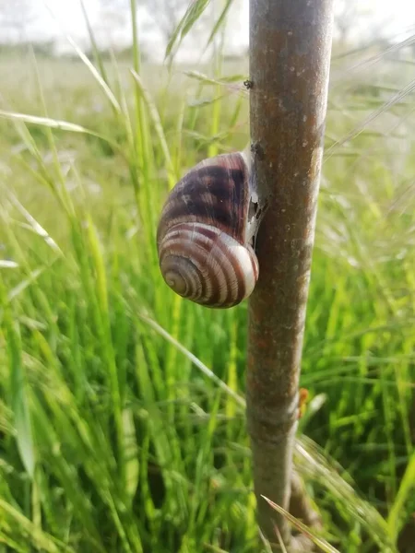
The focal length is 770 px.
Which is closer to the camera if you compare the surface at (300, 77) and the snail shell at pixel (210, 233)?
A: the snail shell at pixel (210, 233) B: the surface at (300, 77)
B

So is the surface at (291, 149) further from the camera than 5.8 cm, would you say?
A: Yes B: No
A

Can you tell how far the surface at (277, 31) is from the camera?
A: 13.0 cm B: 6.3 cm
A

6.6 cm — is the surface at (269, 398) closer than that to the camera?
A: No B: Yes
A

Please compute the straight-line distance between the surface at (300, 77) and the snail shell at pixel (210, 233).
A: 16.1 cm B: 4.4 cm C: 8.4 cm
B

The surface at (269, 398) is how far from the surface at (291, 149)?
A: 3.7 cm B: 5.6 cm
B

